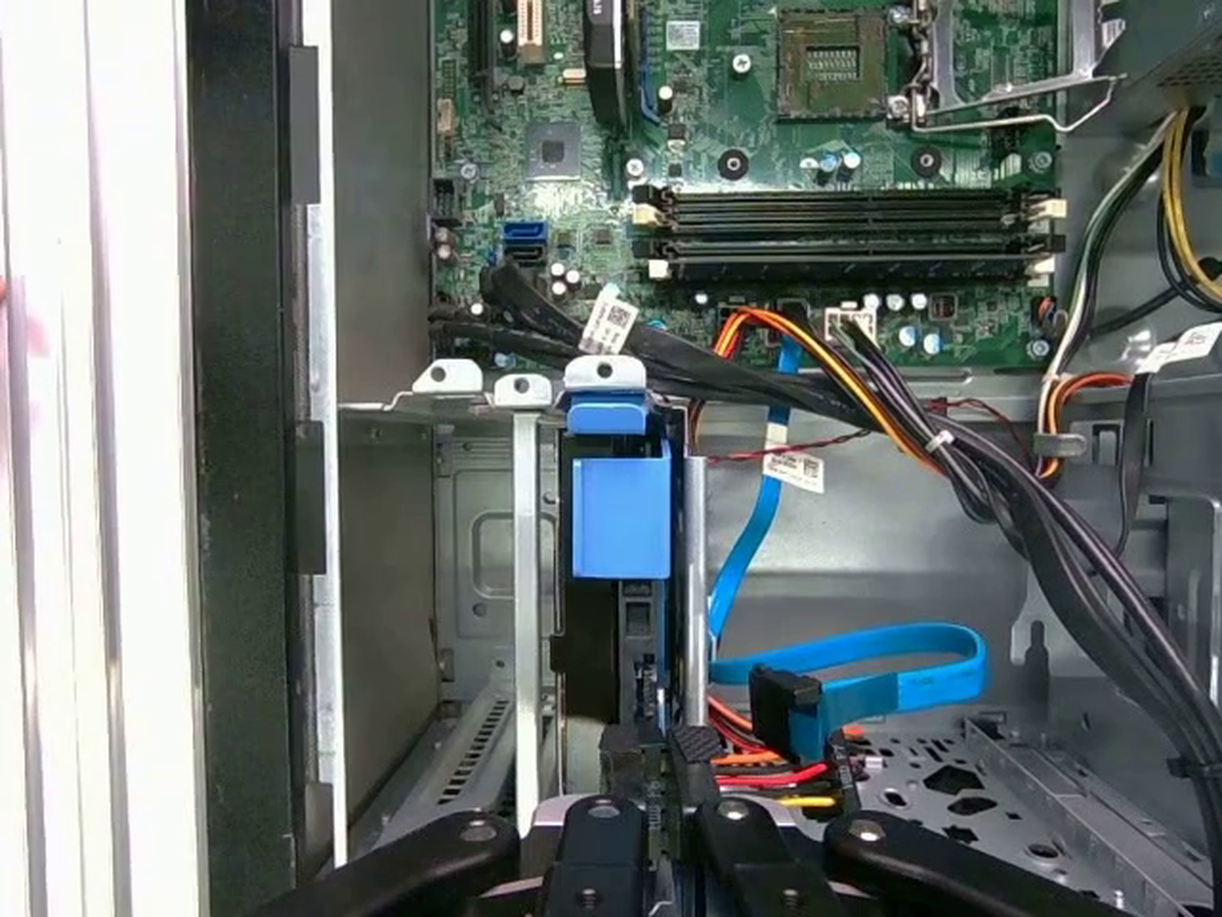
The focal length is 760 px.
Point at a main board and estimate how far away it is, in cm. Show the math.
Position in the image: (749, 100)
Endpoints: (434, 173), (1054, 186)
Apparent span = √((1054 - 434)² + (186 - 173)²) = 620 px
Physical span ≈ 24.5 cm
Depth = focal length × physical span / apparent span = 760 × 24.5 / 620 = 30.0 cm
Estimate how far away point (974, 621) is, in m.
0.318
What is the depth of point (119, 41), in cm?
33.1
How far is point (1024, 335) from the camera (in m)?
0.296
